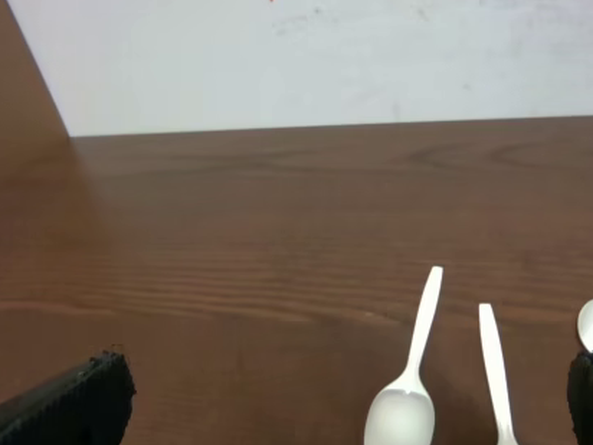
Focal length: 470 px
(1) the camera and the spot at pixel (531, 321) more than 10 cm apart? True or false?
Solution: True.
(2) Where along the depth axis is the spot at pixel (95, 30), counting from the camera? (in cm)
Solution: 64.2 cm.
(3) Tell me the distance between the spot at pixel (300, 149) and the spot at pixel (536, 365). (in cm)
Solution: 38.9 cm.
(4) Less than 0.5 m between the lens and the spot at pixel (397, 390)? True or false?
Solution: True.
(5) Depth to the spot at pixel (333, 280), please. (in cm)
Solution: 37.4 cm.
